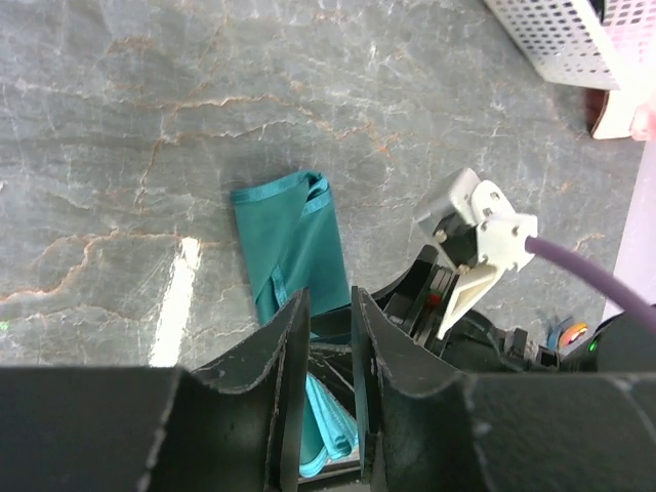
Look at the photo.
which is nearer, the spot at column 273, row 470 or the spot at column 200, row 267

spot at column 273, row 470

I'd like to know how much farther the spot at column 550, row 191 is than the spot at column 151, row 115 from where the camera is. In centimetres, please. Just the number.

30.6

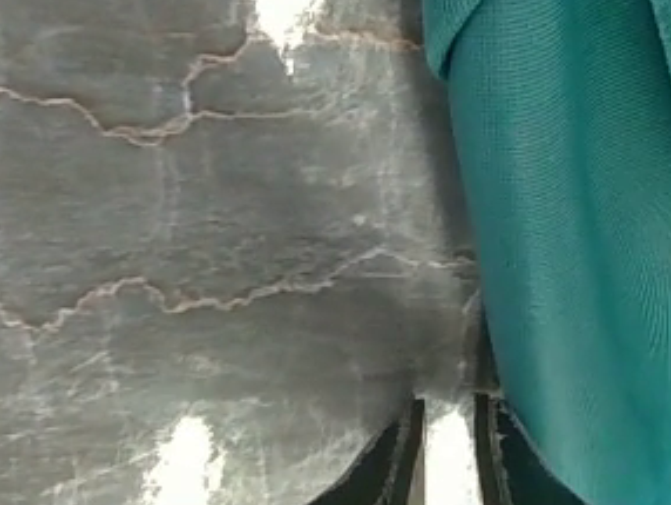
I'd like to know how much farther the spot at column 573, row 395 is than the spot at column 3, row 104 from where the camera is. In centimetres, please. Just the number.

3.6

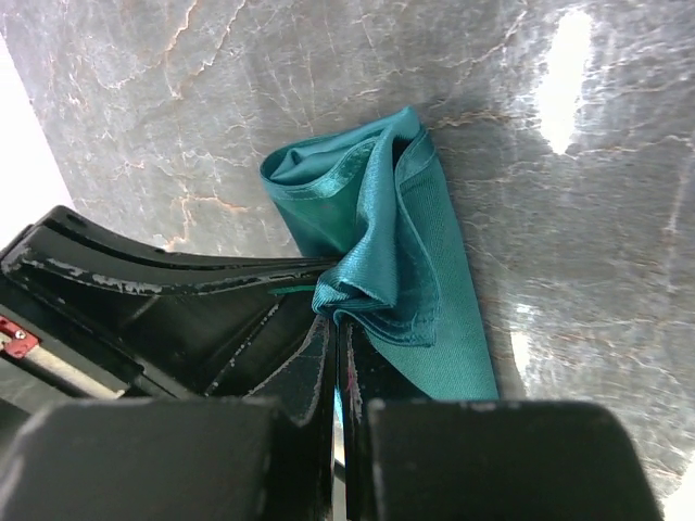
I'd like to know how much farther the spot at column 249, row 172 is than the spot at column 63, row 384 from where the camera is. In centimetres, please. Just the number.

9.9

